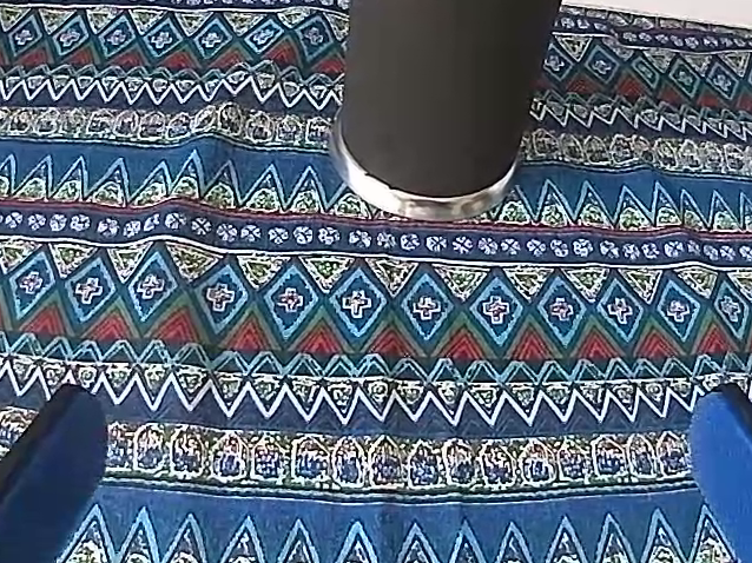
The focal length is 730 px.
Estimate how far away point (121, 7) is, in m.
0.51
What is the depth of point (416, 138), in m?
0.38
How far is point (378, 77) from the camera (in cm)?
36.4
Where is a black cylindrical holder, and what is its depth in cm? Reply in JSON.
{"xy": [446, 50], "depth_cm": 33.4}
